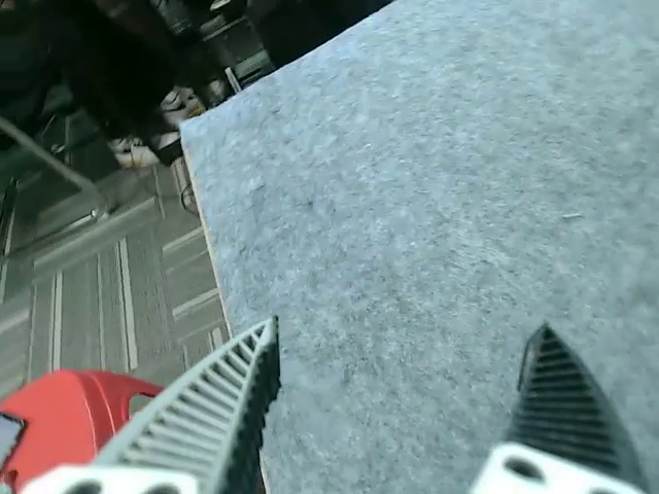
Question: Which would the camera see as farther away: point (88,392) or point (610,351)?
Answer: When point (88,392) and point (610,351) are compared by camera distance, the farther is point (88,392).

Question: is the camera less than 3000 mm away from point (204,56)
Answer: yep

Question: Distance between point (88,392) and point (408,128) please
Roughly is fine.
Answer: The distance of point (88,392) from point (408,128) is about 632 mm.

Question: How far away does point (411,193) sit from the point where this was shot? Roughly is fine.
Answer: The range from the camera to point (411,193) is 291 mm.

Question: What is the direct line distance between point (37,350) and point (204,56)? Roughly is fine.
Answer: Measured in 3D, the distance from point (37,350) to point (204,56) is 1100 mm.

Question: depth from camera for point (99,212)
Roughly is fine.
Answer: Point (99,212) has a depth from the camera of 1729 mm.

